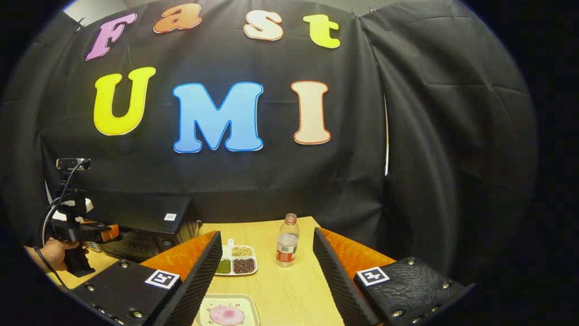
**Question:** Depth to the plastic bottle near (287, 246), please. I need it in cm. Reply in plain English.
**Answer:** From the lens, the plastic bottle near (287, 246) is about 45.5cm away.

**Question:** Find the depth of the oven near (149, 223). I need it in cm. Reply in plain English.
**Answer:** Looking through the camera, the oven near (149, 223) is about 35.0cm away.

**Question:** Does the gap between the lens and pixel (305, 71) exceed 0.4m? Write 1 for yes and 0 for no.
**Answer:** 1

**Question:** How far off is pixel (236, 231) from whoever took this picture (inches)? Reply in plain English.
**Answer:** Along the camera's viewing axis, pixel (236, 231) is 26.3in out.

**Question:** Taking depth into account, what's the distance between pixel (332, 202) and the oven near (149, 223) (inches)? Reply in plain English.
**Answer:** The distance of pixel (332, 202) from the oven near (149, 223) is about 29.6in.

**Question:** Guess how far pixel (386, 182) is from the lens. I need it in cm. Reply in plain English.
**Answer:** From where the picture was taken, pixel (386, 182) is about 83.8cm away.

